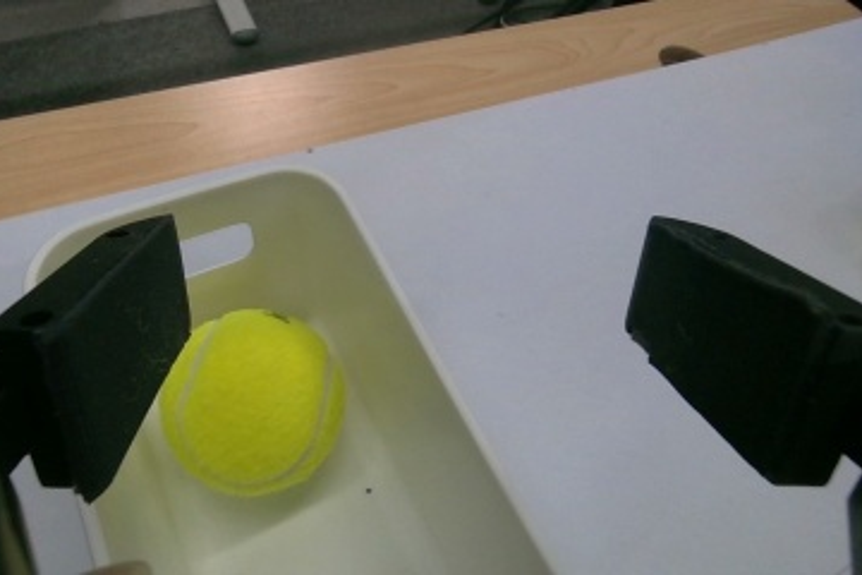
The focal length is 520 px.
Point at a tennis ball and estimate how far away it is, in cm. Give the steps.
Position in the image: (250, 401)
Opposite edges: (202, 481), (306, 325)
Size in pixels = √((306 - 202)² + (481 - 325)²) = 187 px
True size ≈ 6.6 cm
Depth = focal length · true size / size in pixels = 520 · 6.6 / 187 = 18.4 cm
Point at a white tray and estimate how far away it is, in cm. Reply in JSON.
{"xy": [403, 509], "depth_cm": 20.9}
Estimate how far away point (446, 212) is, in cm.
29.9
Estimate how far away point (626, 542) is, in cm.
21.5
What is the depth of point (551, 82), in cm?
40.8
